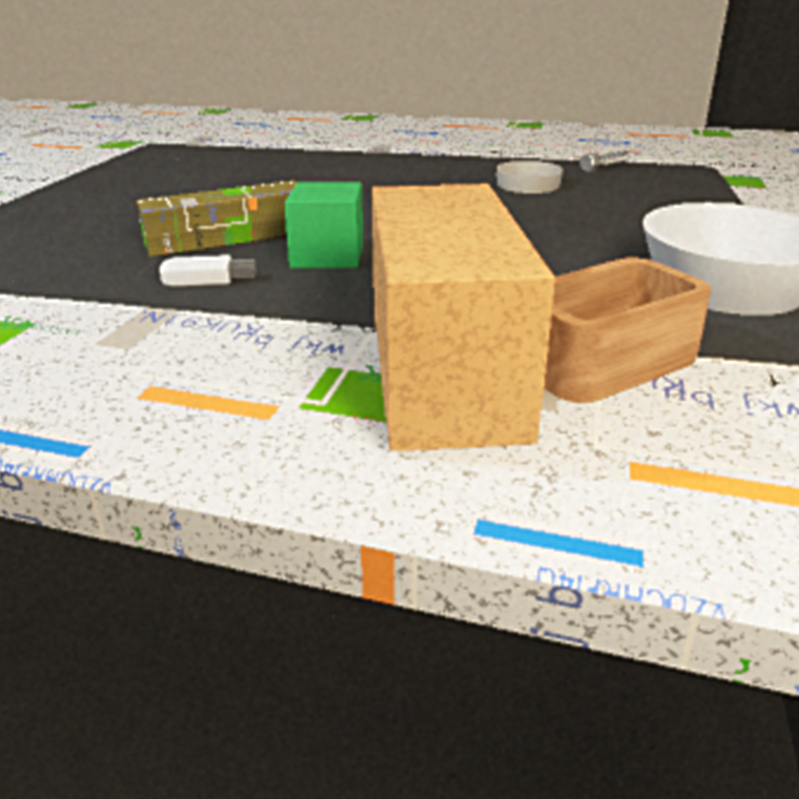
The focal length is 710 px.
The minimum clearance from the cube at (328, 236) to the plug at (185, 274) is 0.8 inches.
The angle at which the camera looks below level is 32°.
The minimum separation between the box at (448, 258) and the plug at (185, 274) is 3.5 inches.
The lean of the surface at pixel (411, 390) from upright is 0°.
